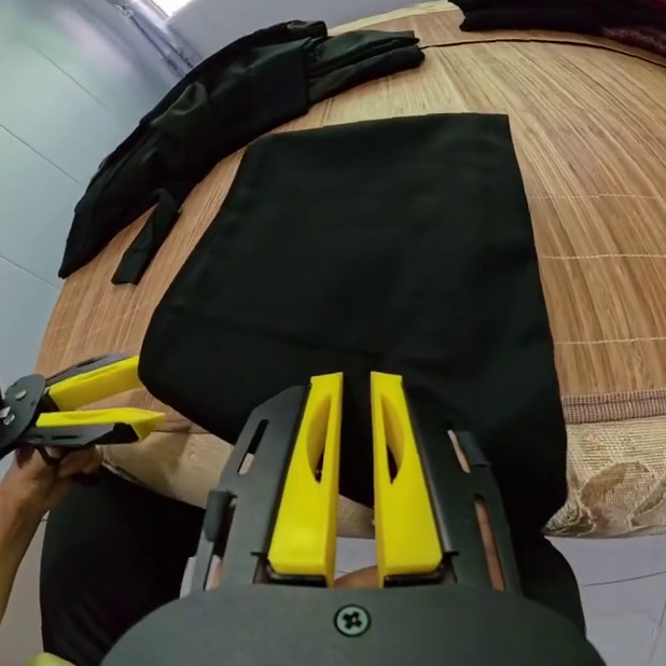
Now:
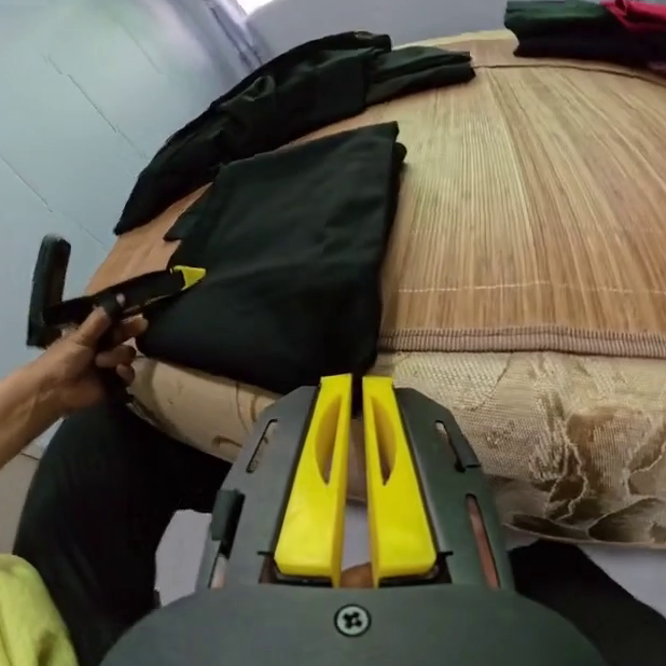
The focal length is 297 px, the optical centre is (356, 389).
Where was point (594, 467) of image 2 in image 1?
[603, 518]
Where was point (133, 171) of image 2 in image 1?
[71, 204]
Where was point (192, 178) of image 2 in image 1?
[132, 206]
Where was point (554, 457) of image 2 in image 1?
[569, 516]
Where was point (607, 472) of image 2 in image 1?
[614, 518]
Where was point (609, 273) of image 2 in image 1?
[616, 319]
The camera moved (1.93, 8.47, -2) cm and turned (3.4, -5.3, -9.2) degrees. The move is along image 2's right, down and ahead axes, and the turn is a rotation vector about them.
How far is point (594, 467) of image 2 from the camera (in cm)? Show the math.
Match in image 1: (603, 518)
Lens distortion: too large to triangulate
Depth by eye ≈ 16.6 cm
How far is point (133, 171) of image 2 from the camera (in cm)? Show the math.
Match in image 1: (71, 204)
Lens distortion: too large to triangulate
Depth by eye ≈ 123.8 cm
